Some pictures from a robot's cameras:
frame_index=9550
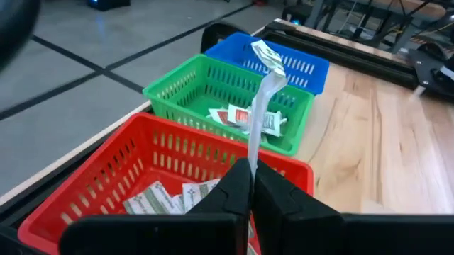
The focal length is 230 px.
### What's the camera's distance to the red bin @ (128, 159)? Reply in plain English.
Approximately 18.7 cm.

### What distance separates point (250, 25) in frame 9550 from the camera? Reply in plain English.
Somewhere near 300.3 cm.

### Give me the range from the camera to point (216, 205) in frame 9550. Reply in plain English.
6.3 cm from the camera.

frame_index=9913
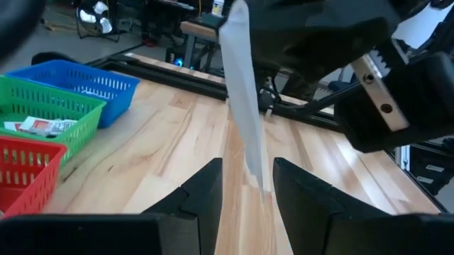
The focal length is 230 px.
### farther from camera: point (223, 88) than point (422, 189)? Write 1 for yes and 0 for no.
1

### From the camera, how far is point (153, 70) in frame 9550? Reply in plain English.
Its depth is about 197.6 cm.

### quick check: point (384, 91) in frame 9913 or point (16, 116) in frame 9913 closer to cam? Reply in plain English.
Point (384, 91) in frame 9913 is closest.

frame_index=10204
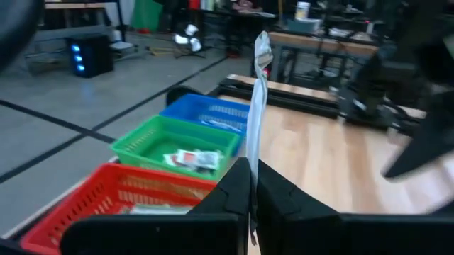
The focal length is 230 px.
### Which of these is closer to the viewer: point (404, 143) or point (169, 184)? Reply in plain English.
Point (169, 184) is closest.

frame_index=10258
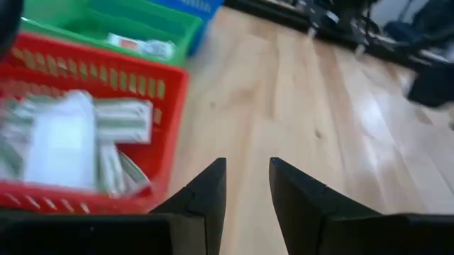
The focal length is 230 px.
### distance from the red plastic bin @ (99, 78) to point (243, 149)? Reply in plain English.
~12.8 cm

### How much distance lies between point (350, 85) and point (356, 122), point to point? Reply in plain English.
About 9.5 cm.

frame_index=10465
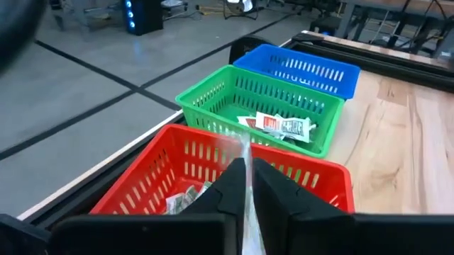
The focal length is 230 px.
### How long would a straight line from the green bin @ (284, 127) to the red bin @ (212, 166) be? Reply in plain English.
10.4 cm or so.

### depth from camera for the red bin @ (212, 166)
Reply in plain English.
The red bin @ (212, 166) sits about 20.5 cm away.

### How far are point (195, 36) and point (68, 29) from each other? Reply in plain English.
I'd say 178.2 cm.

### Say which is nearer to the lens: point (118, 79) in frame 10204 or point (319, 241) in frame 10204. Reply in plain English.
It's point (319, 241) in frame 10204.

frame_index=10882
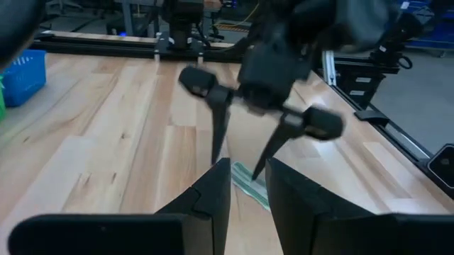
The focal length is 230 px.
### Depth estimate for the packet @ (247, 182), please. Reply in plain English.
The packet @ (247, 182) sits about 27.2 cm away.

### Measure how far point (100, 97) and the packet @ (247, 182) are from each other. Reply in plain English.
roughly 30.1 cm

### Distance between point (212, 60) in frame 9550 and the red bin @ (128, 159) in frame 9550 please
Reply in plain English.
Approximately 16.3 cm.

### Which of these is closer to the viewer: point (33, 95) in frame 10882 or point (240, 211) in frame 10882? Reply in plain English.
Point (240, 211) in frame 10882 is nearer the lens.

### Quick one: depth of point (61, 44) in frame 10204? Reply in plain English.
About 322.8 cm from the camera.

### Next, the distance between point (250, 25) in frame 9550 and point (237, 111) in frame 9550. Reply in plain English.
It's about 306.0 cm.

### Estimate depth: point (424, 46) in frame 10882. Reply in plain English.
Around 383.3 cm.

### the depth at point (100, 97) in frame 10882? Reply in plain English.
That's 39.8 cm.

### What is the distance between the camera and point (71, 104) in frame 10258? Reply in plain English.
Close to 14.9 cm.

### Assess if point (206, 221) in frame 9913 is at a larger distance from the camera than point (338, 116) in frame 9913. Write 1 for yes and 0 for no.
0

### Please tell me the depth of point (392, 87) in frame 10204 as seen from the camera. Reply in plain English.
Maybe 48.5 cm.

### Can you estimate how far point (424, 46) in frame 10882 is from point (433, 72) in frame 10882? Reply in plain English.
They're about 85.3 cm apart.

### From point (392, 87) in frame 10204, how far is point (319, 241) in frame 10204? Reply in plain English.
They're about 56.5 cm apart.

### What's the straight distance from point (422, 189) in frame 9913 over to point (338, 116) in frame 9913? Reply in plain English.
Around 44.8 cm.

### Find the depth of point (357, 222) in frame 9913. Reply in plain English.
Point (357, 222) in frame 9913 sits about 4.9 cm away.

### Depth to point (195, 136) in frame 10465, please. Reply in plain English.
19.7 cm or so.

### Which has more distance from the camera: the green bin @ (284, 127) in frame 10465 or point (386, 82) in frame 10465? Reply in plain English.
Point (386, 82) in frame 10465 is the more distant one.

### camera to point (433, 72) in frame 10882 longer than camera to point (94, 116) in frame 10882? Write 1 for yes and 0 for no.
1

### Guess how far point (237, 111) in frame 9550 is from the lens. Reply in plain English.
About 26.6 cm from the camera.

